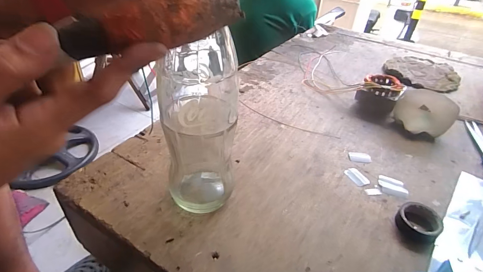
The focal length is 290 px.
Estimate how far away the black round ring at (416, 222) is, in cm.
34.3
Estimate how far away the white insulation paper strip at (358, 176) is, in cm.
41.1
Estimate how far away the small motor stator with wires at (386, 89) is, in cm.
56.1
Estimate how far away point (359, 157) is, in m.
0.45
